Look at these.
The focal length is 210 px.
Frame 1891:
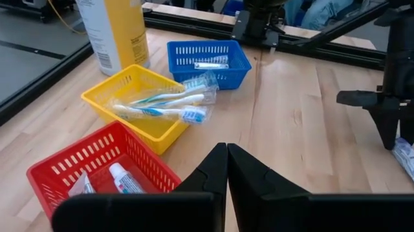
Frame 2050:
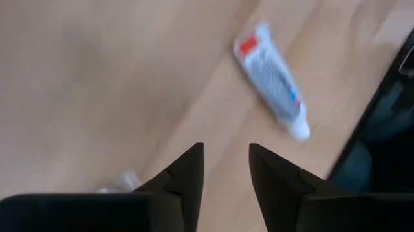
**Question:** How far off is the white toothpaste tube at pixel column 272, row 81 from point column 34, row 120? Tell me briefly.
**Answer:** Approximately 6.0 inches.

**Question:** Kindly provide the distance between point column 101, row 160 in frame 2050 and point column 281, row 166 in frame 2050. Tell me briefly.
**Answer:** My estimate is 4.3 inches.

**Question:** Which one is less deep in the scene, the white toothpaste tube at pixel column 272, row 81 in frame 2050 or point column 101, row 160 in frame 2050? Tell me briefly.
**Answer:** The nearer one is point column 101, row 160 in frame 2050.

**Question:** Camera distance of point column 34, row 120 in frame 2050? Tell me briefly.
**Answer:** That's 4.4 inches.

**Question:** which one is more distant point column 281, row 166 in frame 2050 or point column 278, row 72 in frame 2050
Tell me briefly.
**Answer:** That would be point column 278, row 72 in frame 2050.

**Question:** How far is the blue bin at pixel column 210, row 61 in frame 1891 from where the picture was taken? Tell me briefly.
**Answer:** The depth is 18.8 inches.

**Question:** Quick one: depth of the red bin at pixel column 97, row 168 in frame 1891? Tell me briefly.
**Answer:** Its depth is about 11.1 inches.

